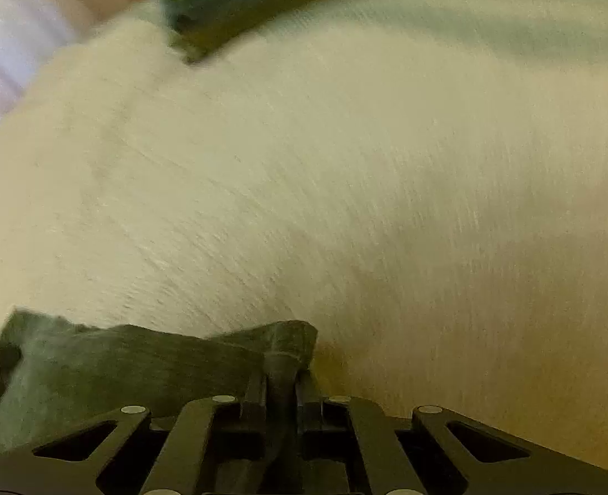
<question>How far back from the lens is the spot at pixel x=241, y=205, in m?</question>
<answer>about 0.264 metres</answer>
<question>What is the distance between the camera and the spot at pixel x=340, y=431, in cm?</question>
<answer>about 8.9 centimetres</answer>
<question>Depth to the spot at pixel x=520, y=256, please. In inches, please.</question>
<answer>about 6.5 inches</answer>
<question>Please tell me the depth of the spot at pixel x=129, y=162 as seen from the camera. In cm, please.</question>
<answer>about 37.6 centimetres</answer>
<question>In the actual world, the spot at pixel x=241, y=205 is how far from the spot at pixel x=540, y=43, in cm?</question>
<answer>about 25.2 centimetres</answer>
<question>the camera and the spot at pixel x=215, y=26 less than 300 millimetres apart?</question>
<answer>no</answer>
